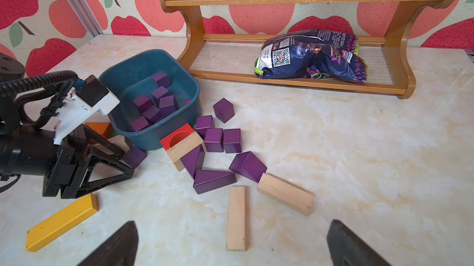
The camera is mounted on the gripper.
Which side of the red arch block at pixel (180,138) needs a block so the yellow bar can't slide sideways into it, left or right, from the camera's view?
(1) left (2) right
(1) left
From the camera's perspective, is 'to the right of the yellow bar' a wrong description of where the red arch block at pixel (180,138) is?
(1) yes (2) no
(2) no
